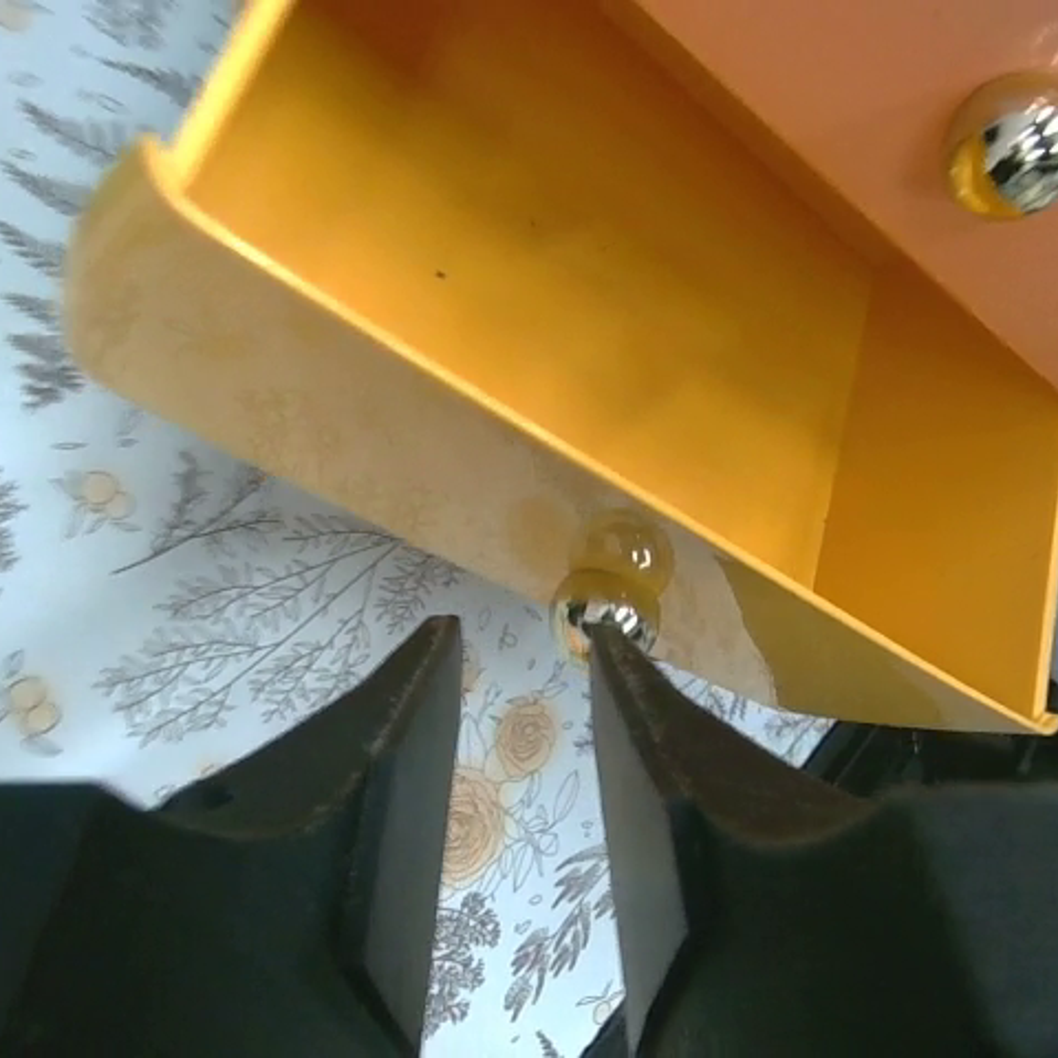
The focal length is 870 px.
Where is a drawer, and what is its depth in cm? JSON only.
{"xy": [444, 263], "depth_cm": 20.8}
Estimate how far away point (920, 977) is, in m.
0.031
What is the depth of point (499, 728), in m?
0.321
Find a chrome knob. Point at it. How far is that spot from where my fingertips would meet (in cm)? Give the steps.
Where the fingertips would meet: at (523, 641), depth ≈ 14.9 cm
Chrome knob: at (1021, 133), depth ≈ 13.8 cm
Forward = object depth - fingertip depth = 13.8 - 14.9 = -1.1 cm
Right of the fingertips ≈ 8.1 cm
Down from the fingertips ≈ -8.3 cm
Straight-line distance = √(forward² + right² + down²) = √((-1.1)² + 8.1² + (-8.3)²) = 11.6 cm
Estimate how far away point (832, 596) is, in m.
0.265
